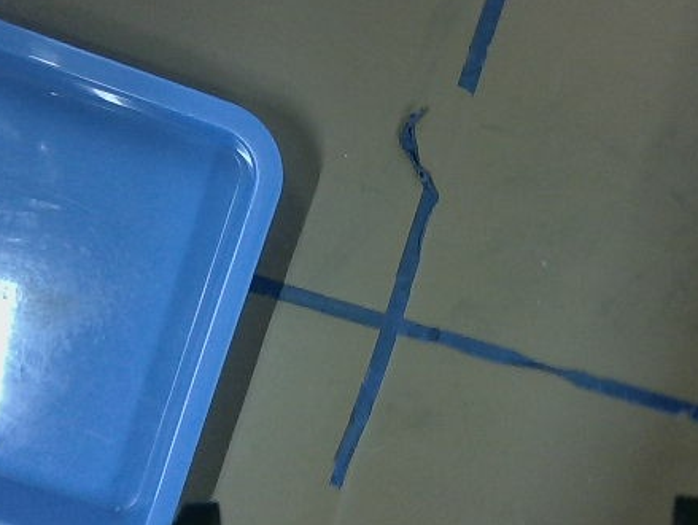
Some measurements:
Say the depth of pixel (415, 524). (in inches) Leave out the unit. 17
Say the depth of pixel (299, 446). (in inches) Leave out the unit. 17
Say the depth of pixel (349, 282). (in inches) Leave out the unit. 16
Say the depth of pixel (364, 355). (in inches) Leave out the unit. 16
